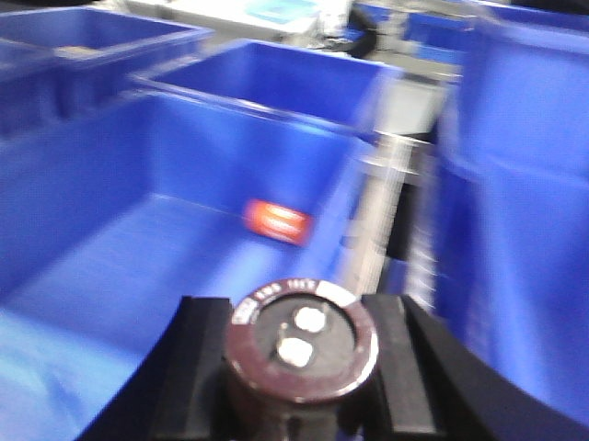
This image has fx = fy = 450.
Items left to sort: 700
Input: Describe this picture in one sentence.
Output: A dark gripper holds a dark, shiny, rounded object in front of several blue plastic bins, one of which has a small red-orange item inside.
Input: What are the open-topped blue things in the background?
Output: Plastic bins
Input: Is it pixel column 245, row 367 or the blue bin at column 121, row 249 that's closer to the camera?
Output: Looks like pixel column 245, row 367.
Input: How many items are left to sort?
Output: There are 700 items left to sort.
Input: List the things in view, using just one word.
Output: Bins
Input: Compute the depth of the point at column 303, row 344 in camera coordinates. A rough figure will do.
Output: Maybe 0.08 m.
